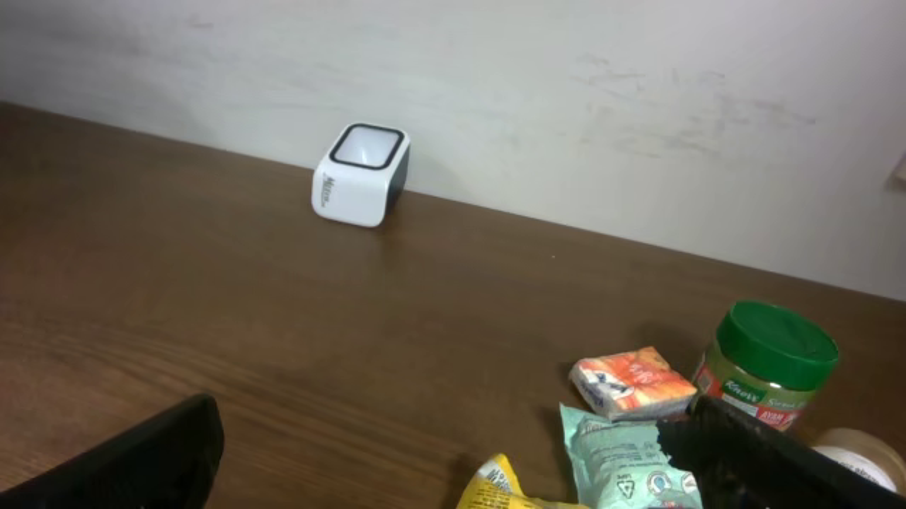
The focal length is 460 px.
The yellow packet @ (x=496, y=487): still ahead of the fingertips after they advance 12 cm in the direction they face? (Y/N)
N
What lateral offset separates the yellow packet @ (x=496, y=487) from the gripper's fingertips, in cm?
2.3 cm to the right
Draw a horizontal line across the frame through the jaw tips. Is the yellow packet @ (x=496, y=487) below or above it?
below
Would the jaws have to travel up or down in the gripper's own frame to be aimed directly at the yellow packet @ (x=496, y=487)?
down
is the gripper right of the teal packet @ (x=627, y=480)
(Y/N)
N
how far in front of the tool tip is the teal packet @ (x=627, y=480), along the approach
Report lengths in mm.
102 mm
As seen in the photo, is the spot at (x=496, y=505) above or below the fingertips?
below
